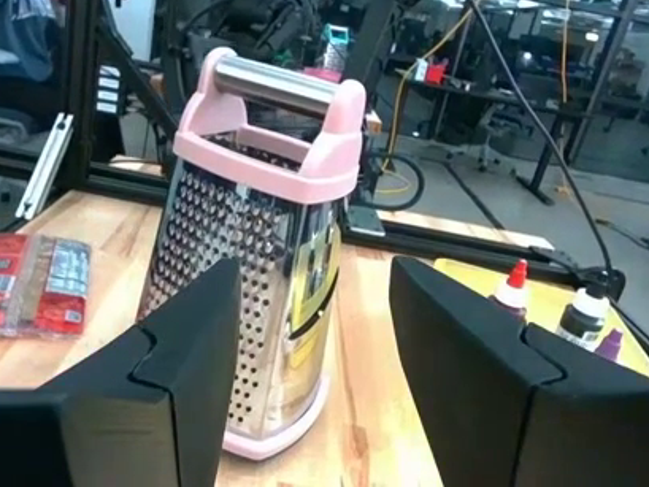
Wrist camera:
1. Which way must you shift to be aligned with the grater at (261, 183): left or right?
left
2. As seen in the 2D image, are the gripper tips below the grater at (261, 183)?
yes
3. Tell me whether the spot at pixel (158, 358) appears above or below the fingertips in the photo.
below
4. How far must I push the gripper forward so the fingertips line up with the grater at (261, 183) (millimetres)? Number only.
191
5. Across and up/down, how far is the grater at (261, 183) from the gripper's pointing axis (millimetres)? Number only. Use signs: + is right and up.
(-20, -43)
